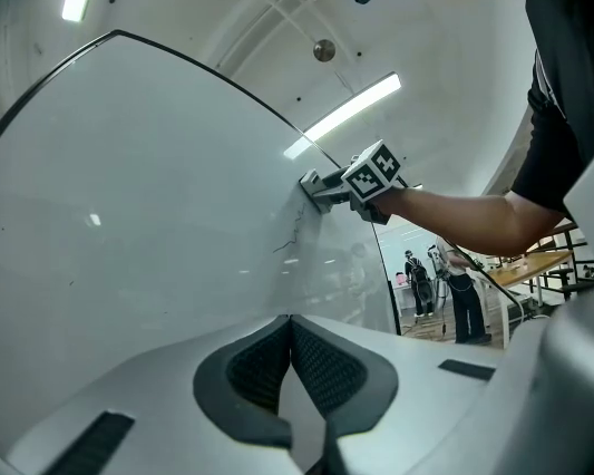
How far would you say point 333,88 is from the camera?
1.799 meters

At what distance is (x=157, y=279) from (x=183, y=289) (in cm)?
3.0

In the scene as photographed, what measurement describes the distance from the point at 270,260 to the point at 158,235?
16.7 cm

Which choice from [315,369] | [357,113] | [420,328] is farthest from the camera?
[420,328]

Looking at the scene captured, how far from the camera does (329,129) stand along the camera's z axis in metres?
1.683

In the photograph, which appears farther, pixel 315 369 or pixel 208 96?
pixel 208 96

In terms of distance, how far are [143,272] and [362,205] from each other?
37.1 centimetres

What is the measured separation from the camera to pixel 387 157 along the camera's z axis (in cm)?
25.5

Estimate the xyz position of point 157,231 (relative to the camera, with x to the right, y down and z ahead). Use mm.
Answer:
(-155, -7, 152)

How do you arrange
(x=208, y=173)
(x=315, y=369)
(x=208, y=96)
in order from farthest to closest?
(x=208, y=96), (x=208, y=173), (x=315, y=369)

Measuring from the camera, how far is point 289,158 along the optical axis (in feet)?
1.399

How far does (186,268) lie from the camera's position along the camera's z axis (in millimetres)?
168

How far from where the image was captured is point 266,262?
26.6 centimetres

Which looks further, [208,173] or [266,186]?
[266,186]

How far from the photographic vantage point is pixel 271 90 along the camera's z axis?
5.570ft

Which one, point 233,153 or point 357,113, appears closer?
point 233,153

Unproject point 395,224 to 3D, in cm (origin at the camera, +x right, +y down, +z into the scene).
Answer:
(297.2, -38.0, 475.2)

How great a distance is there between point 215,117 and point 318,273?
0.390 m

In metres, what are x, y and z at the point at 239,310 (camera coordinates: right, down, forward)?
(-0.075, 0.097, 0.203)

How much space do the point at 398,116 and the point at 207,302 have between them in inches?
145.30

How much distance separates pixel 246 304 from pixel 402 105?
355.4 cm

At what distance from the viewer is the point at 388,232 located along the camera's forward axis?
484.1 cm

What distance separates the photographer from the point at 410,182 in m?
4.432
